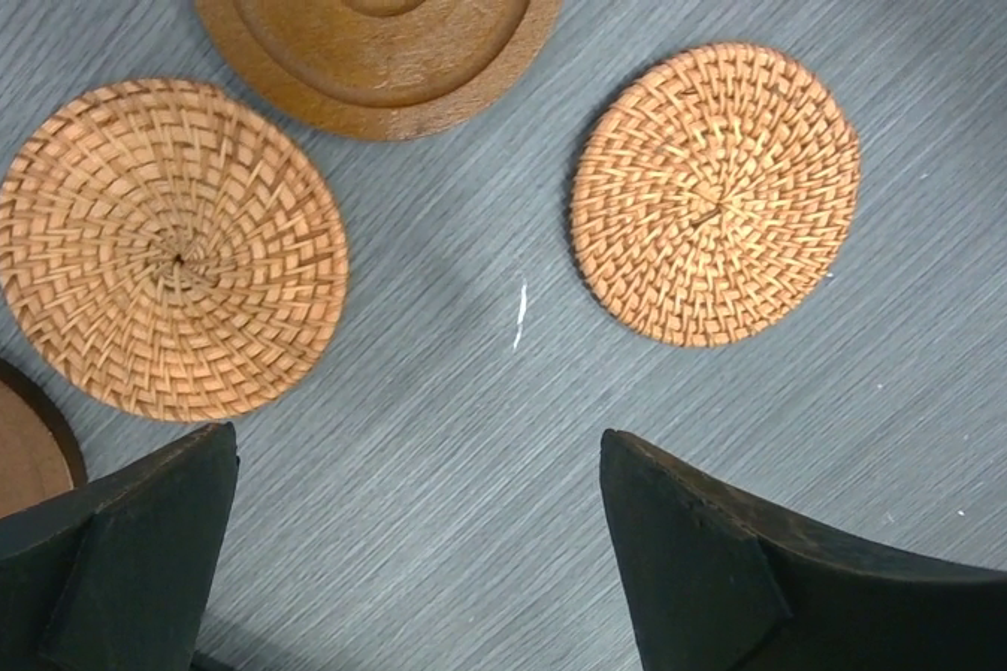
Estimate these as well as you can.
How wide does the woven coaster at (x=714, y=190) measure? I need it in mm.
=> 97 mm
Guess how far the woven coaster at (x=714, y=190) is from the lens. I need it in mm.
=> 213 mm
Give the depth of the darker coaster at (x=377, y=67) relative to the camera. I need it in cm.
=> 18.9 cm
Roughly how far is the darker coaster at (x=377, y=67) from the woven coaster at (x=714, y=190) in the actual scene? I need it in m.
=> 0.117 m
